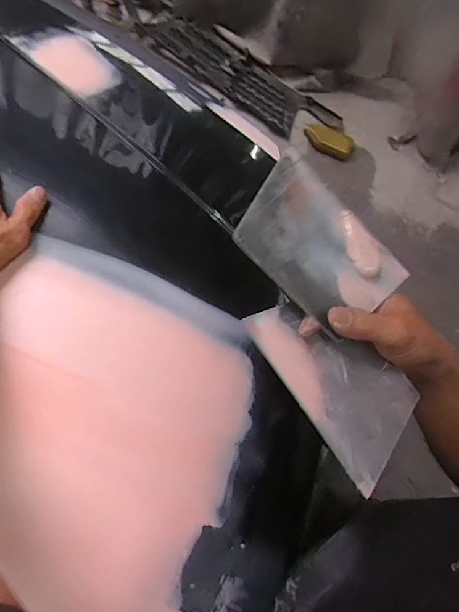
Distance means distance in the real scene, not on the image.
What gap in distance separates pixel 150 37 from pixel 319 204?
6.805 ft

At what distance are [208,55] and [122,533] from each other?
201.3cm

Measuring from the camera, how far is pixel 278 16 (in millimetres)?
1651

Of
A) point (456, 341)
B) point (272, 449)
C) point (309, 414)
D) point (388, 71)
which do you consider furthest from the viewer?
point (388, 71)

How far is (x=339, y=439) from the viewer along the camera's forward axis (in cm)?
28.0

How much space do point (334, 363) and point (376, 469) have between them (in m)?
0.079

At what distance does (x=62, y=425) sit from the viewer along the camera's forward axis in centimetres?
36.5

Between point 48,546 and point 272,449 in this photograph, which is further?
point 272,449

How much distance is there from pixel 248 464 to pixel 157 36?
210.2 cm

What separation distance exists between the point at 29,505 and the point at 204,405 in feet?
0.563

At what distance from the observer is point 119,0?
1.984 metres

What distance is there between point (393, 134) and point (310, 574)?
1.890 meters

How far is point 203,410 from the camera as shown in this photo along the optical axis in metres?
0.396

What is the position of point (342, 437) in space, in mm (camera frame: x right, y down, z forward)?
(80, 93, 282)

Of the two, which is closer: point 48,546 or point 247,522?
point 48,546

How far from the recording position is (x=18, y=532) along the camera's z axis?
1.086ft

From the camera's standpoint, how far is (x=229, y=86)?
1.822m

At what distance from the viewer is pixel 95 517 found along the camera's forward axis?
35.1cm

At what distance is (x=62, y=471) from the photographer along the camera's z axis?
14.01 inches

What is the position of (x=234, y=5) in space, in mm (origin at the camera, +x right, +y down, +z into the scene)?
(23, -1299, 1723)

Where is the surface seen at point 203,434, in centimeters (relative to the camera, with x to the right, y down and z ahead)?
(-2.5, 12.5, 39.1)

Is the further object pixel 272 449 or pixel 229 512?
pixel 272 449

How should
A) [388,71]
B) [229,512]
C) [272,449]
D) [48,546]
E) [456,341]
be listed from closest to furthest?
[48,546], [229,512], [272,449], [456,341], [388,71]
